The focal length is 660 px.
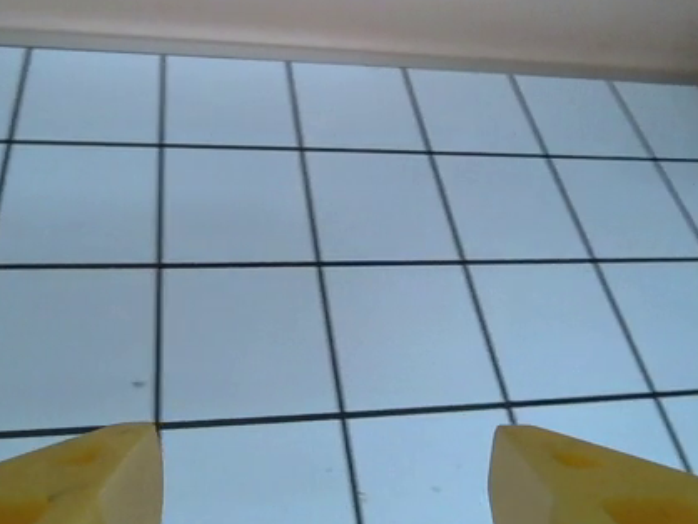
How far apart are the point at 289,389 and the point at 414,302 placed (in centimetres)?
10.1

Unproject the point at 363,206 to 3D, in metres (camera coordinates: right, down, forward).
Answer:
(0.009, -0.039, 0.459)

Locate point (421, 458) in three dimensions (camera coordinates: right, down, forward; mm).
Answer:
(39, 106, 367)

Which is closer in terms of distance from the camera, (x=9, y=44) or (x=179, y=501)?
(x=179, y=501)

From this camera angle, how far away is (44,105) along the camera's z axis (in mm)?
449

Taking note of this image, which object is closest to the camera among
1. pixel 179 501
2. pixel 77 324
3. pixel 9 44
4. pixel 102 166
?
pixel 179 501

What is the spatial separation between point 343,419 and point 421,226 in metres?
0.153

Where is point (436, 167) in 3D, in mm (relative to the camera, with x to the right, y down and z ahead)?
(65, -71, 496)

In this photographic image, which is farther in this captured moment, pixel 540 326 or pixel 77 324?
pixel 540 326

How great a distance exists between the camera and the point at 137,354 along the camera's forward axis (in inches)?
14.34

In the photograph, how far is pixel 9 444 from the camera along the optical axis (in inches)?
12.73

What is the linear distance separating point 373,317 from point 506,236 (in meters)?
0.126

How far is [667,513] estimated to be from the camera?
0.249ft

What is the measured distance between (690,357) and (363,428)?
0.230 meters

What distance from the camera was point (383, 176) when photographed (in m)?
0.480

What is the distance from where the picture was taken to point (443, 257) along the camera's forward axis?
44.9cm

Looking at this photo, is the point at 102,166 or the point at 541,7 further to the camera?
the point at 541,7

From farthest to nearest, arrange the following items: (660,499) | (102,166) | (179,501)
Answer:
1. (102,166)
2. (179,501)
3. (660,499)

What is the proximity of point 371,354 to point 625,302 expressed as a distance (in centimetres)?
18.8

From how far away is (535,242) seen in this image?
0.474 metres

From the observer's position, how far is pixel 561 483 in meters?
0.076

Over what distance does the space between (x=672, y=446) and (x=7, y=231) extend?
41.7cm

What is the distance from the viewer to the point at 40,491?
72 millimetres
